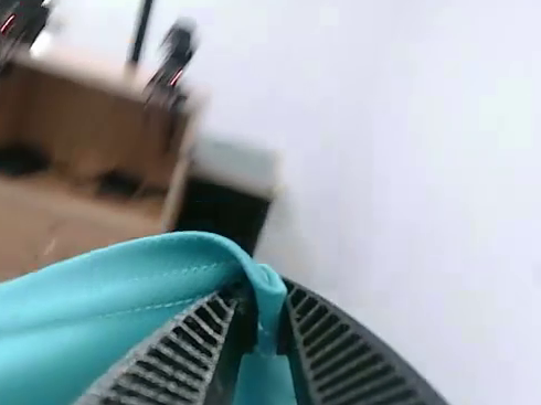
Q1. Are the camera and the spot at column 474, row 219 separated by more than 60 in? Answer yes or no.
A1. No.

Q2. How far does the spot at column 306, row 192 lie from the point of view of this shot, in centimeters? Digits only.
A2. 159.6

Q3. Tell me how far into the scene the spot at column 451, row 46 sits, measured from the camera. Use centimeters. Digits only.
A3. 102.0

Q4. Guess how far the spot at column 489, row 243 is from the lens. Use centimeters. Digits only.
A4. 80.1

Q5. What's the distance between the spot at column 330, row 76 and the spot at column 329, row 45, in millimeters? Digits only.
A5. 89

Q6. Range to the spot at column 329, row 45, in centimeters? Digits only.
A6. 147.2

